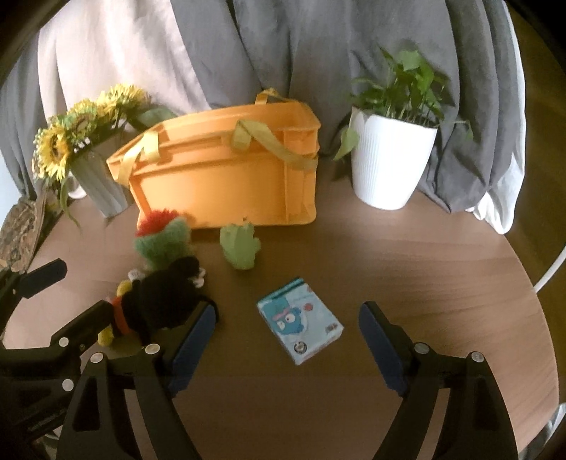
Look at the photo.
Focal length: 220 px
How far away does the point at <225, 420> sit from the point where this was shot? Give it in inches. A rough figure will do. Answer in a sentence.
In this image, the depth of the point at <225, 420> is roughly 5 inches.
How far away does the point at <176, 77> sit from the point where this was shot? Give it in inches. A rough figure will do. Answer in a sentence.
In this image, the depth of the point at <176, 77> is roughly 12 inches.
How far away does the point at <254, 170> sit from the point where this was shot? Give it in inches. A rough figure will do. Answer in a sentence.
In this image, the depth of the point at <254, 170> is roughly 10 inches.
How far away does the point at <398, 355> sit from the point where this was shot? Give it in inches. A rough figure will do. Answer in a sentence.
In this image, the depth of the point at <398, 355> is roughly 3 inches.
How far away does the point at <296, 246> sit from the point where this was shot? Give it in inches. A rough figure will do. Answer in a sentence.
In this image, the depth of the point at <296, 246> is roughly 11 inches.
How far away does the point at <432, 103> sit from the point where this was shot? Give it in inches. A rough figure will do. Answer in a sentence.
In this image, the depth of the point at <432, 103> is roughly 8 inches.
